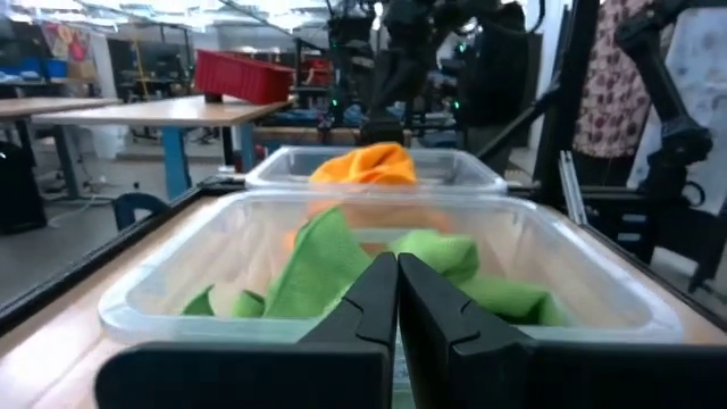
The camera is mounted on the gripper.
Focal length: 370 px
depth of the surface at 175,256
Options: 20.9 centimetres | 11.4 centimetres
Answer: 20.9 centimetres
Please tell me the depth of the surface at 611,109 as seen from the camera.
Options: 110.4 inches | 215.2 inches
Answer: 110.4 inches
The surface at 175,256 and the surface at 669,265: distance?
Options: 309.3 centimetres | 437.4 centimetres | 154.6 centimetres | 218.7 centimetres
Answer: 309.3 centimetres
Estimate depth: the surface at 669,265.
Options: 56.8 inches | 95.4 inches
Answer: 95.4 inches
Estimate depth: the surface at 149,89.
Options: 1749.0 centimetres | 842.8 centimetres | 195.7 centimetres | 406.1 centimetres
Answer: 406.1 centimetres
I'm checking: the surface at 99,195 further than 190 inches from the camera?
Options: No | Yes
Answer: No
